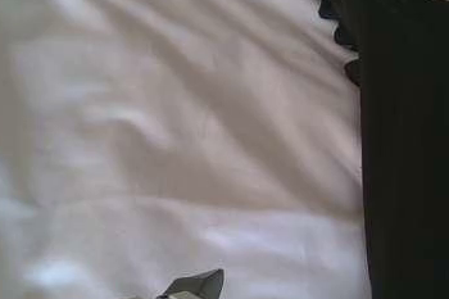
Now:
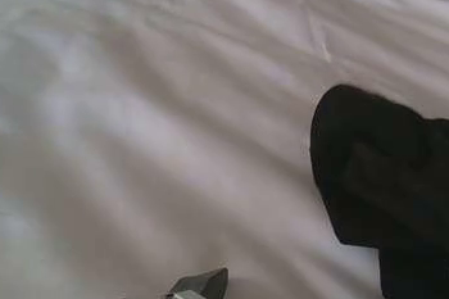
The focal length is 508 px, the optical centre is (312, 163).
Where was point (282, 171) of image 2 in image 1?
out of view
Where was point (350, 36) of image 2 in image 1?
out of view
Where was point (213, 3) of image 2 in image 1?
out of view
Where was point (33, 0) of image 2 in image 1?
out of view
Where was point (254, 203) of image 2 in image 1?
[291, 6]
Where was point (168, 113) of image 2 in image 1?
out of view
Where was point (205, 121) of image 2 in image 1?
out of view
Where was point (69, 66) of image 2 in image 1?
out of view
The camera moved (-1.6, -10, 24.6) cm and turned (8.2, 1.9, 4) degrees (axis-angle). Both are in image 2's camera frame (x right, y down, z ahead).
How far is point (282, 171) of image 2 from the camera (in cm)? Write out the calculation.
Match in image 1: out of view, so can't triangulate
Estimated depth ≈ 28.3 cm
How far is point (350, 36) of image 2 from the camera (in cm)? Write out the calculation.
Match in image 1: out of view, so can't triangulate
Estimated depth ≈ 51.5 cm
